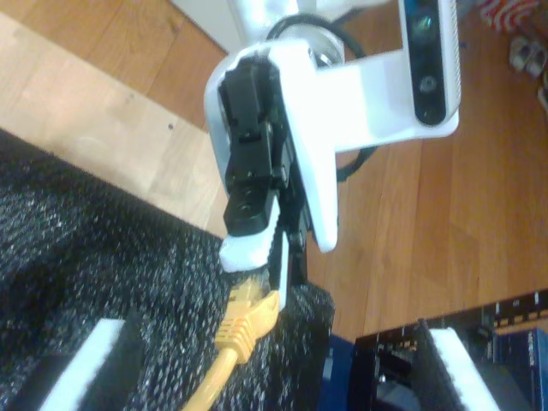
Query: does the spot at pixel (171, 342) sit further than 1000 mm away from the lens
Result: No
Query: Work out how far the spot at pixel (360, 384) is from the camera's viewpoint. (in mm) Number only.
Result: 692
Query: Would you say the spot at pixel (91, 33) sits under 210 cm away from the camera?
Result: Yes
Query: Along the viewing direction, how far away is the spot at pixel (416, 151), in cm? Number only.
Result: 242.0
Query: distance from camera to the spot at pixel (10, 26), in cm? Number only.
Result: 63.6
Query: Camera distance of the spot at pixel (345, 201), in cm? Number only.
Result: 203.2
